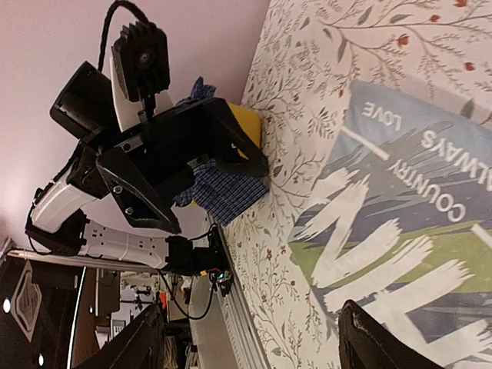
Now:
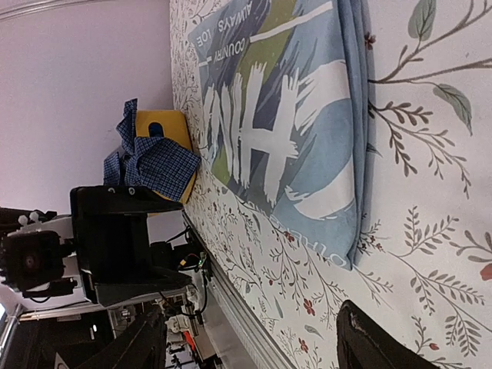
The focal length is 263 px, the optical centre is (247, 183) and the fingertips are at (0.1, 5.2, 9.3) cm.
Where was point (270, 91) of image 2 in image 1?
[456, 309]
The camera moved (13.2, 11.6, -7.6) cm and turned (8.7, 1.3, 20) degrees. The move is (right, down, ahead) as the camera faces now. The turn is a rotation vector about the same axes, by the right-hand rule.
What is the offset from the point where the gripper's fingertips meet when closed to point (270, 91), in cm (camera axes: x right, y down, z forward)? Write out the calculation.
Same point in image 1: (456, 309)
Lens distortion: too large to triangulate
Depth ≈ 18.6 cm
Right of the camera ≈ 1.8 cm
Down from the camera ≈ -6.8 cm
Offset = (right, down, depth) − fingertips = (1.8, -6.8, 18.6) − (0.1, 5.2, 9.3) = (1.7, -12.0, 9.3) cm
Between the fingers? no
